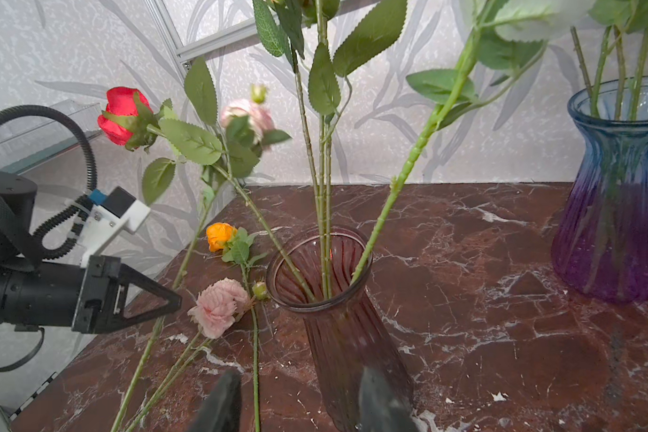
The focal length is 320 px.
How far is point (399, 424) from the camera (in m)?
0.068
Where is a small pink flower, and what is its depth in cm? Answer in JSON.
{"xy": [219, 302], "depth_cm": 51.6}
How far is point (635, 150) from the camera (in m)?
0.290
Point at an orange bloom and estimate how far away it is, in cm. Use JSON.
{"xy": [219, 232], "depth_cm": 73.1}
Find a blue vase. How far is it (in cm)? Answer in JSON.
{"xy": [613, 242], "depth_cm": 34.5}
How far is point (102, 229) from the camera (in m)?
0.337
